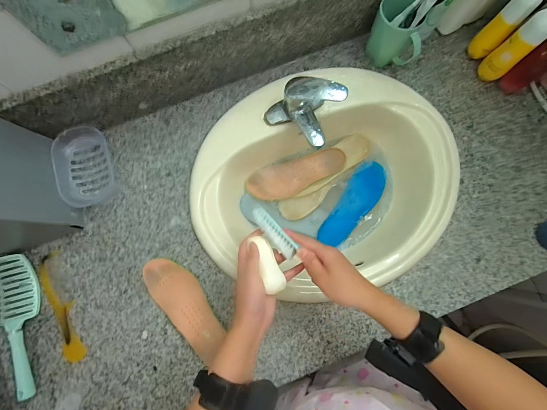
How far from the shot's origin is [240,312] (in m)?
0.37

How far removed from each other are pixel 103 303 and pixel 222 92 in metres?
0.48

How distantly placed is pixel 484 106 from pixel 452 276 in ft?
1.13

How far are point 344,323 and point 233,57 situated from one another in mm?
535

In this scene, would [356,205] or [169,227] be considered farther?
[356,205]

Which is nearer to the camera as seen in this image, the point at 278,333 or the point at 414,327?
the point at 414,327

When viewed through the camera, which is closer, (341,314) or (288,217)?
(341,314)

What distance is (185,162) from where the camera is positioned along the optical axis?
580mm

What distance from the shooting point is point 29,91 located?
445 millimetres

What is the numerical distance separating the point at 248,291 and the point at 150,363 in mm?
291

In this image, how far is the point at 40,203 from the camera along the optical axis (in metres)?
0.53

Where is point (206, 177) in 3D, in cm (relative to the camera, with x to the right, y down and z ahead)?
(-13.2, -5.4, 56.1)

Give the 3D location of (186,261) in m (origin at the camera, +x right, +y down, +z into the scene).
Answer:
(-0.167, 0.109, 0.543)

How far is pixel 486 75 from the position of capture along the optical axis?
0.57 m

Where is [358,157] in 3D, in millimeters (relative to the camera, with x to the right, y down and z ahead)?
(195, -110, 657)

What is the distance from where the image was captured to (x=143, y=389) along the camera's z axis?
0.51m

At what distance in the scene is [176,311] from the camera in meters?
0.52

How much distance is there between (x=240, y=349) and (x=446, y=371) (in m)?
0.25

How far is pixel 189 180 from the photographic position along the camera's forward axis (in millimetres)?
570

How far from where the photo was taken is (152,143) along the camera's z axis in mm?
586

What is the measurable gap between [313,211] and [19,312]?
596 millimetres

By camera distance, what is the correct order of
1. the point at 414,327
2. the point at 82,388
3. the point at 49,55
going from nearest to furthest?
the point at 414,327 < the point at 49,55 < the point at 82,388

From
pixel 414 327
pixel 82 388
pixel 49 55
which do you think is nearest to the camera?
pixel 414 327
